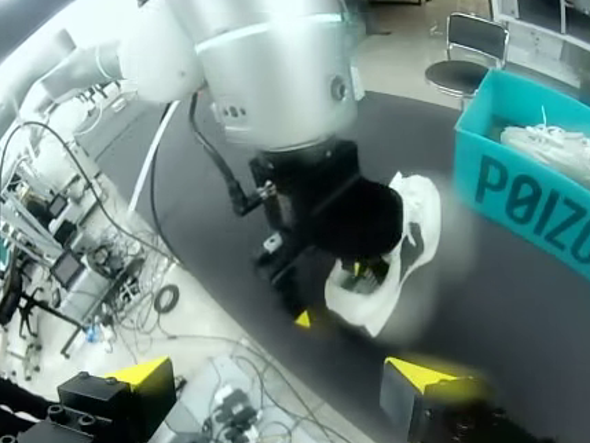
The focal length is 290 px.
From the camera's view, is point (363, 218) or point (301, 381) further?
point (301, 381)

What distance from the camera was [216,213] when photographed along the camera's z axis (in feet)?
2.212

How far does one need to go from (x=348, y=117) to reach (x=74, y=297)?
2.167 metres

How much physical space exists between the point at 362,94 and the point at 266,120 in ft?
2.368

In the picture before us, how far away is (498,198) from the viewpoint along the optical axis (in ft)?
1.255

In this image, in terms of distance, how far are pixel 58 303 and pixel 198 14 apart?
7.495 ft

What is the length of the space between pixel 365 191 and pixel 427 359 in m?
0.270

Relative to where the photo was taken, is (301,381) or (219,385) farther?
(219,385)

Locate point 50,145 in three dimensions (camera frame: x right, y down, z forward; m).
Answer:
(-3.443, -1.244, 2.960)

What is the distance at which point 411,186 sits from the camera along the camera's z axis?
17.40 inches

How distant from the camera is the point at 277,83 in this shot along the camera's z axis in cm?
14.7

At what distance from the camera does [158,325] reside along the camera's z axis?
1.504 m

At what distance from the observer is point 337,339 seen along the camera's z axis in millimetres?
402

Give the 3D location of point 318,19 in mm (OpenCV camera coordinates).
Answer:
(14, -111, 131)

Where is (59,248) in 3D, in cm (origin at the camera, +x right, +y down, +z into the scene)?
(-176.9, 13.9, 166.2)

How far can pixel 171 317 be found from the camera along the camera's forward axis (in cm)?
151.3

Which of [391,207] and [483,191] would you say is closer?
[391,207]

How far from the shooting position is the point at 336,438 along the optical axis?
810 mm

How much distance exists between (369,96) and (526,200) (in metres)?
0.554

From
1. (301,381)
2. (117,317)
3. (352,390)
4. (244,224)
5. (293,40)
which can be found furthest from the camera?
(117,317)

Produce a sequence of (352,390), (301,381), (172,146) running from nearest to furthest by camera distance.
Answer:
(352,390) → (301,381) → (172,146)

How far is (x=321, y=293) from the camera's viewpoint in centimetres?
45.8

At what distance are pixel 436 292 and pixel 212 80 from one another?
400 mm
